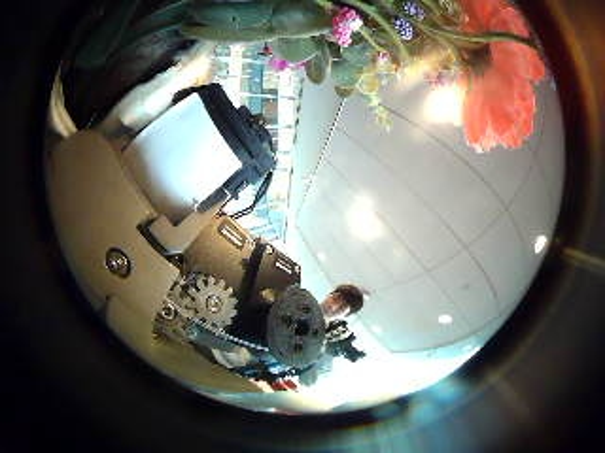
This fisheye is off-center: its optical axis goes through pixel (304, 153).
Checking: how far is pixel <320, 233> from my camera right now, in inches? 107.2 inches
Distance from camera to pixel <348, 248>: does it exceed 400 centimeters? No
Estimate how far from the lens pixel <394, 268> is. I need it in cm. 137.2 centimeters
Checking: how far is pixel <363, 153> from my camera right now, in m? 1.766 meters
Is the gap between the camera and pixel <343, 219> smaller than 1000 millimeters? No
